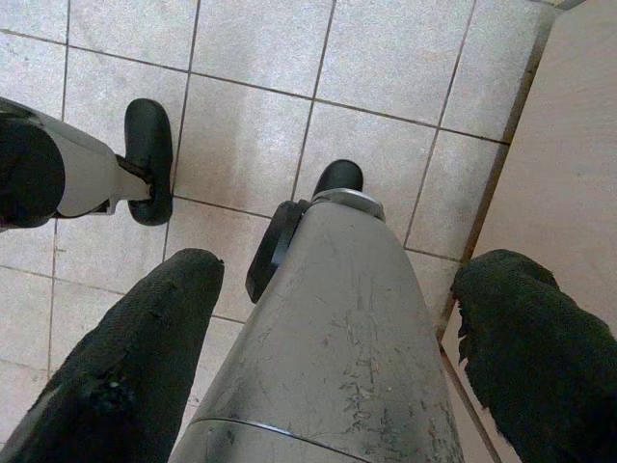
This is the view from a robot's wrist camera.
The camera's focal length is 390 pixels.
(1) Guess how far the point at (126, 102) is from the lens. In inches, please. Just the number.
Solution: 23.1
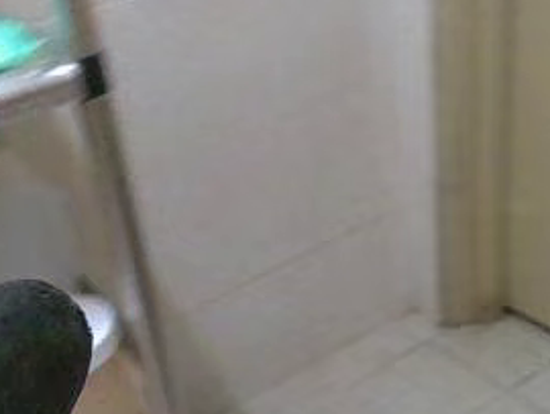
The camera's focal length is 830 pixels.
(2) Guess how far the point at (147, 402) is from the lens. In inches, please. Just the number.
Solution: 28.0
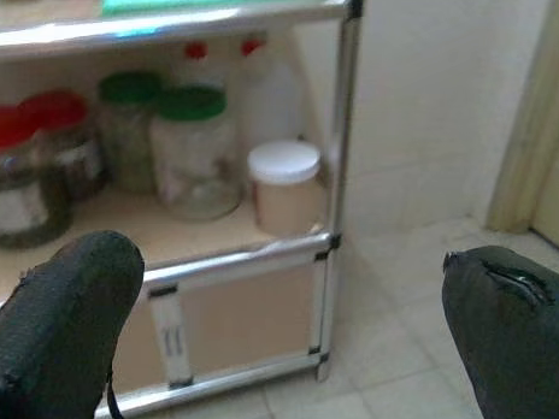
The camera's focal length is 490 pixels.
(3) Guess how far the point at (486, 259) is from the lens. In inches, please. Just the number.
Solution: 3.5
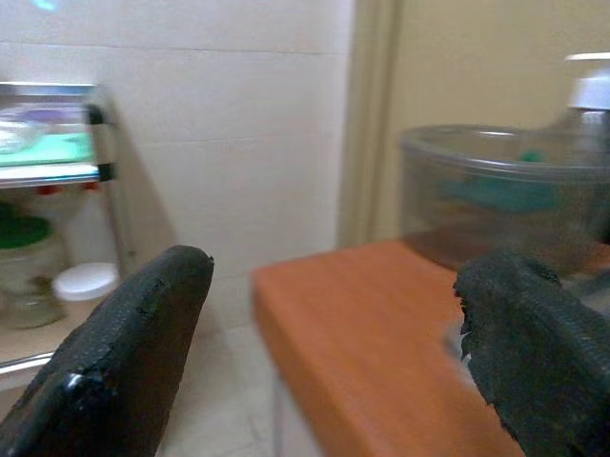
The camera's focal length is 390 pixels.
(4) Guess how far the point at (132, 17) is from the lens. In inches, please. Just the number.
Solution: 32.5
